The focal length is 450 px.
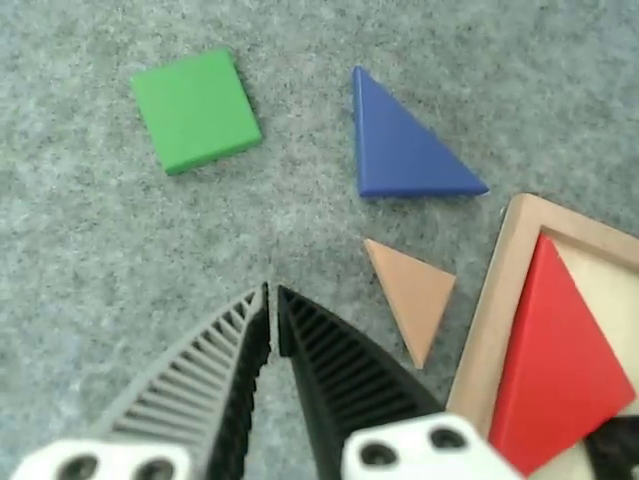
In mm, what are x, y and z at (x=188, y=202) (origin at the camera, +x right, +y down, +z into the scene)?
(-41, -12, 153)

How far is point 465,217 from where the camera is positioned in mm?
165

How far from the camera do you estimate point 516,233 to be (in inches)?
6.16

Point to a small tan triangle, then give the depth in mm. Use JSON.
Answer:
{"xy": [414, 301], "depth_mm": 148}

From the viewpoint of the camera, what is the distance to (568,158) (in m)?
0.171

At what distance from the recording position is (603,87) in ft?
0.571

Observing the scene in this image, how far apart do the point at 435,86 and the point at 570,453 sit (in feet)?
0.441

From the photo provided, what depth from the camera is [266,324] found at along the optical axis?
11.8 cm

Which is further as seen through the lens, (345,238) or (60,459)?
(345,238)

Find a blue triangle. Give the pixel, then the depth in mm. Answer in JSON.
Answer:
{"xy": [404, 150], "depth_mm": 154}

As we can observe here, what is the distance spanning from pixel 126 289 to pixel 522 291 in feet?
0.443

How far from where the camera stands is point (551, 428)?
14.7 cm

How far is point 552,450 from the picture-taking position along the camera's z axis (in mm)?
146

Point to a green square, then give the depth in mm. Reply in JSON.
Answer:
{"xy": [198, 110], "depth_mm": 148}

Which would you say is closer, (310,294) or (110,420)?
(110,420)

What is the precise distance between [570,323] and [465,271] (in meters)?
0.037

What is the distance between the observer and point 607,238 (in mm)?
161

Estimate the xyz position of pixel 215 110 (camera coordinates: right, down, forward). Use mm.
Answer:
(-31, -41, 149)

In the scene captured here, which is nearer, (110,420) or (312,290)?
(110,420)

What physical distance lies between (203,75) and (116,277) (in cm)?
7.2
